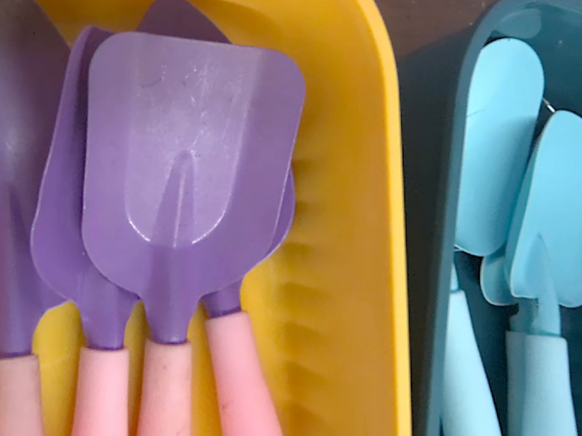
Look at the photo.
Q1. Camera-to-point <508, 254> range?
A1. 28.3 cm.

Q2. Say the depth of point <32, 216>.
A2. 17.1 cm.

Q3. Which is farther out, point <292, 25> or point <577, 186>?
A3. Point <577, 186>.

Q4. Is it more than 31 cm from the camera to point <149, 21>? Return a boolean.
A4. False

Q5. How far away from the viewer does point <175, 179> sit?
A5. 19.0 cm.

Q6. what is distance of point <502, 225> to the camera
A6. 28.5 cm.

Q7. distance point <175, 179> and point <292, 25>
A7. 6.7 cm.

